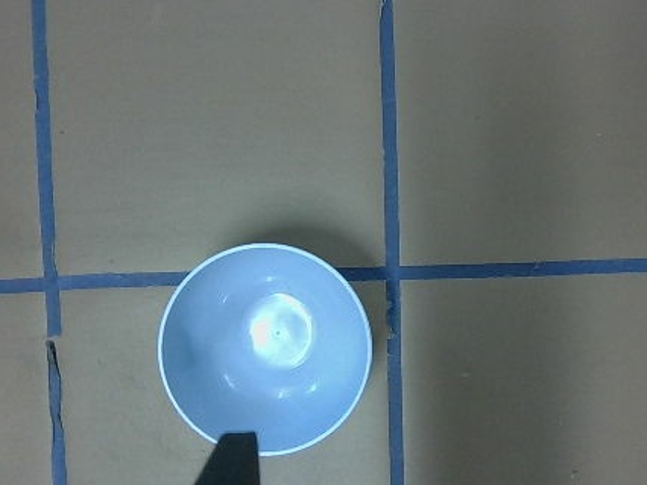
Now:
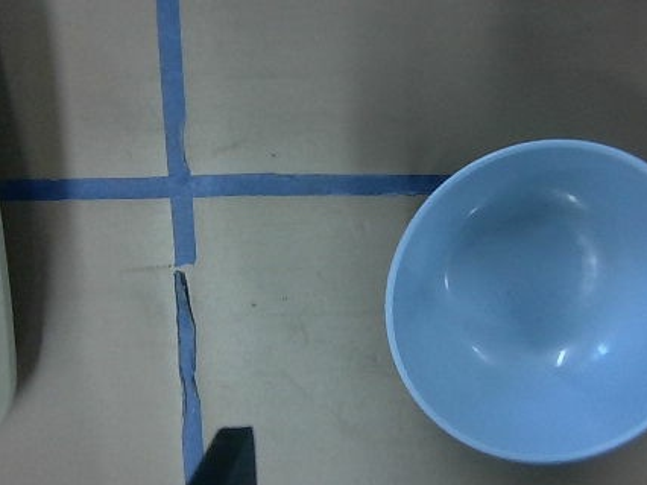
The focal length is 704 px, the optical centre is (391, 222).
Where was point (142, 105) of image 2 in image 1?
[27, 231]
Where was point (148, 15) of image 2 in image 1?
[32, 176]
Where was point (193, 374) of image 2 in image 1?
[59, 412]
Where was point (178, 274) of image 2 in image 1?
[49, 342]
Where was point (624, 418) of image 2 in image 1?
[327, 429]
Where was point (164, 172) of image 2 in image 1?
[41, 274]
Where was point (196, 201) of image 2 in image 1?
[61, 293]
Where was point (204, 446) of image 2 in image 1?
[67, 466]
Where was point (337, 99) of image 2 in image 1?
[151, 223]
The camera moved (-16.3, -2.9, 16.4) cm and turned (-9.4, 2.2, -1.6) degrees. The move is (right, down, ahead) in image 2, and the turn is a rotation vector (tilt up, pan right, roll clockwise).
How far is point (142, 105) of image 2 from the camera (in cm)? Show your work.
In image 1: (27, 231)
Lens distortion: small
Corrected for the turn = (27, 231) rotated by (9.4, -2.2, 1.6) degrees = (-11, 103)
Shift in x = -11 - 142 = -153 px
Pixels from centre = -11 - 391 = -402 px
Depth = (focal length * move right - pixels from centre * move ahead) / shift = (704 * (-16.3) - (-402) * 16.4) / (-153) = (-11475.2 - (-6592.8)) / (-153) = -4882.4 / (-153) = 31.9 cm
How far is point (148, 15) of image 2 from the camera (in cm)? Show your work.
In image 1: (32, 176)
Lens distortion: small
Corrected for the turn = (32, 176) rotated by (9.4, -2.2, 1.6) degrees = (-10, 44)
Shift in x = -10 - 148 = -158 px
Pixels from centre = -10 - 391 = -401 px
Depth = (focal length * move right - pixels from centre * move ahead) / shift = (704 * (-16.3) - (-401) * 16.4) / (-158) = (-11475.2 - (-6576.4)) / (-158) = -4898.8 / (-158) = 31.0 cm
